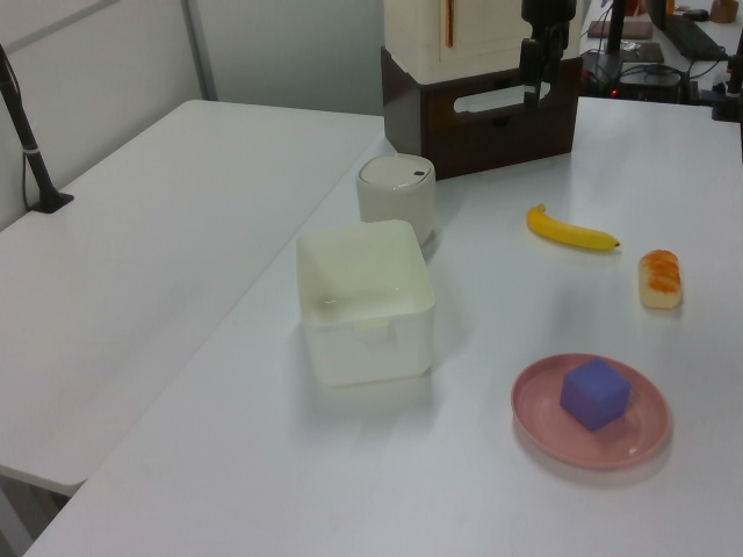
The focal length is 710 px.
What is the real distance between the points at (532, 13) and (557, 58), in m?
0.125
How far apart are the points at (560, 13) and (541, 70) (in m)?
0.079
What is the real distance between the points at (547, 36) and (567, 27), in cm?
9.3
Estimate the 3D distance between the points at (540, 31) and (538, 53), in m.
0.037
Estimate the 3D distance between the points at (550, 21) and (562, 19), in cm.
1.6
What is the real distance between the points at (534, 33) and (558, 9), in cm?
4.4
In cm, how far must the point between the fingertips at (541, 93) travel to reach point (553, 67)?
4.9
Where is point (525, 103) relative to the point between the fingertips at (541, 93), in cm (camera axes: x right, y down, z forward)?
-3.3, 2.5, -3.7
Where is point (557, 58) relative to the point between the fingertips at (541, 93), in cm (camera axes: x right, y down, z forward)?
2.6, -5.4, 0.4
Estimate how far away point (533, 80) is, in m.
0.992
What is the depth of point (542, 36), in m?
0.986
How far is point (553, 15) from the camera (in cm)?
96.8
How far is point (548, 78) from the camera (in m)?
1.104
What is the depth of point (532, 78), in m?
0.992
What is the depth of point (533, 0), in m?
0.966
